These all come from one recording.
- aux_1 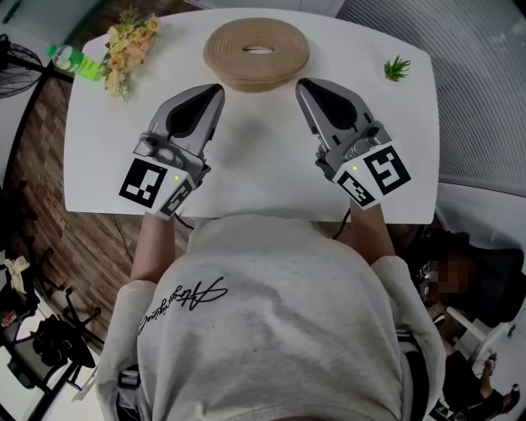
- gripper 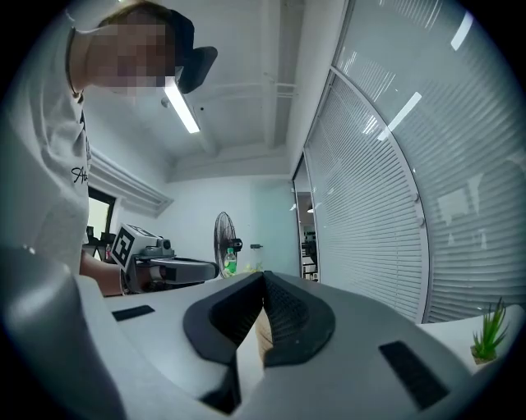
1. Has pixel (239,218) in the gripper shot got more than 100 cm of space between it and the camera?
yep
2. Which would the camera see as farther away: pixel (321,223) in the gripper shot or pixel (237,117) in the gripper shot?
pixel (237,117) in the gripper shot
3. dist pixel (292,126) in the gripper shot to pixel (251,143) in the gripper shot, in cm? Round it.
about 114 cm
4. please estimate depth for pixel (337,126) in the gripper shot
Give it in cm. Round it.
about 80 cm
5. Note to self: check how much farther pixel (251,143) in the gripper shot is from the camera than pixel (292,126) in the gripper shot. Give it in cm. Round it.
about 78 cm
